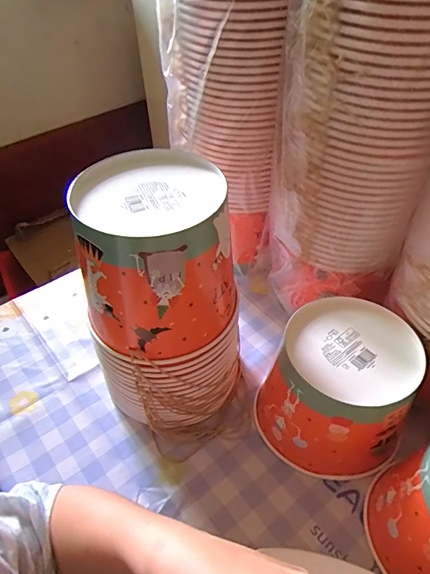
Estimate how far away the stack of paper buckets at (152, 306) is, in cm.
42.6
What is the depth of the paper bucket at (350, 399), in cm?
43.8
